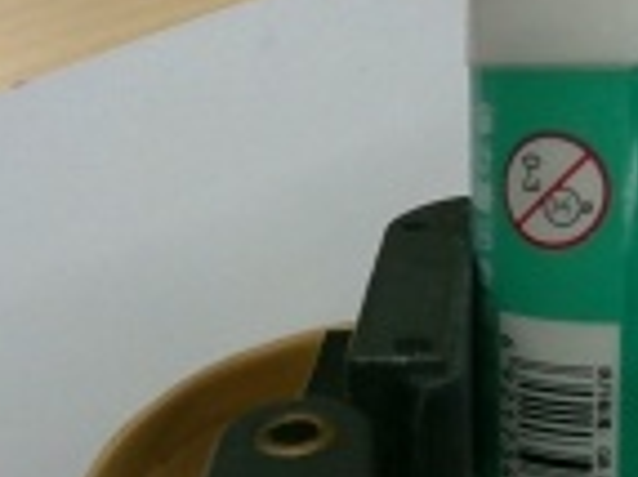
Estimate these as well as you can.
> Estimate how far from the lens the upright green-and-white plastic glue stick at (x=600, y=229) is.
73mm.
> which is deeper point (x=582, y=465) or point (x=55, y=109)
Point (x=55, y=109).
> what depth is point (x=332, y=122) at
309mm.
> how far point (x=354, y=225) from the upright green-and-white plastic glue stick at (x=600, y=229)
209mm.
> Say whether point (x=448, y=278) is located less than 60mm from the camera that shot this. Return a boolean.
False
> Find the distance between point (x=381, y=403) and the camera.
66mm.
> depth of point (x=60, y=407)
251mm.
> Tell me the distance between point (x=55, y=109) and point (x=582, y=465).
271mm.
